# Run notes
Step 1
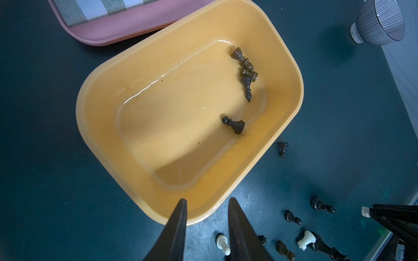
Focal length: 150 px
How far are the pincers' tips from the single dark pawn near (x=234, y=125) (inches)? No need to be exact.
6
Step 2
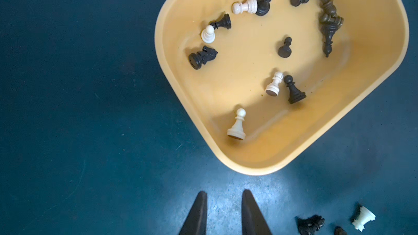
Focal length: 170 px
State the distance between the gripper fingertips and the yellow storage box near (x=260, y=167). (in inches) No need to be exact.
2
